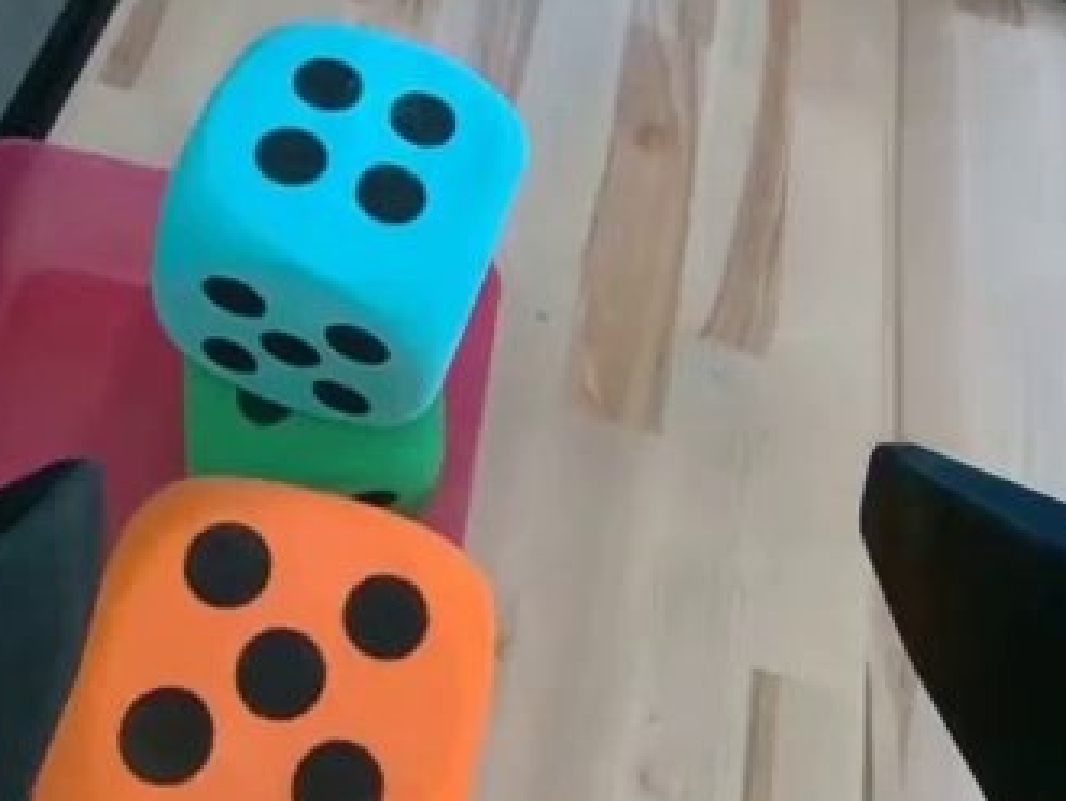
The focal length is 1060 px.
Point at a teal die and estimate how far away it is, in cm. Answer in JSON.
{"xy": [347, 172], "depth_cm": 25.3}
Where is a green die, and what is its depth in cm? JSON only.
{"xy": [263, 440], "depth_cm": 30.5}
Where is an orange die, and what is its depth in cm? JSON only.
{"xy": [256, 786], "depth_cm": 18.9}
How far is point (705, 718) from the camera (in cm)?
36.7
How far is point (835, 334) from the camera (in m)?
0.45
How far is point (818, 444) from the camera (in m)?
0.42
